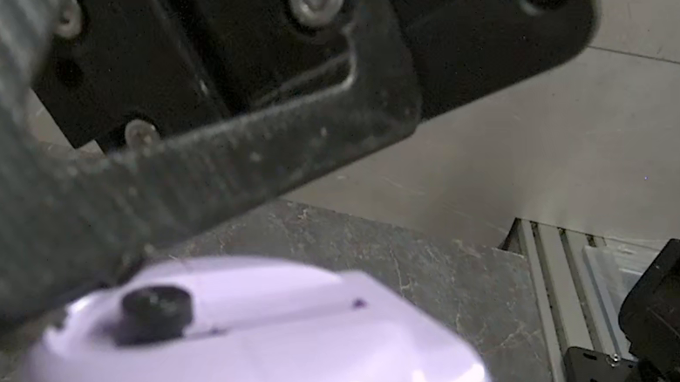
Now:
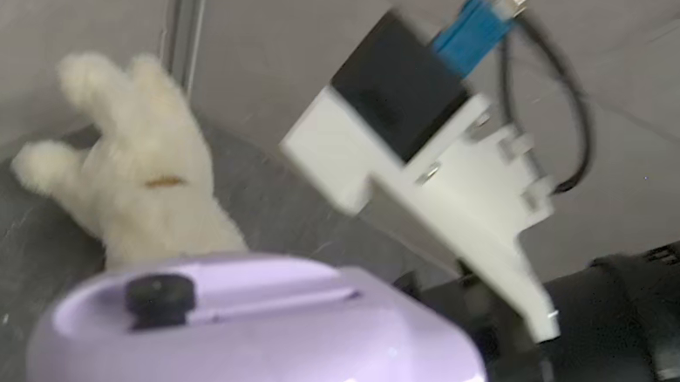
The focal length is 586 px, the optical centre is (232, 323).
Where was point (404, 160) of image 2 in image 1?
moved
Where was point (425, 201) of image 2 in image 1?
moved
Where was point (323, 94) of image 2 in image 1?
moved
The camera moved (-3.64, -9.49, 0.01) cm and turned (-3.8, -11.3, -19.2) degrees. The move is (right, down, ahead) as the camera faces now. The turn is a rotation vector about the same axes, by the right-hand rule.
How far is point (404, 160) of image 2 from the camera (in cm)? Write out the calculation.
Match in image 1: it moved, so can't triangulate
Estimated depth: about 15.4 cm
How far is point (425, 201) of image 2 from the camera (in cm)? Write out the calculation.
Match in image 1: it moved, so can't triangulate
Estimated depth: about 15.2 cm
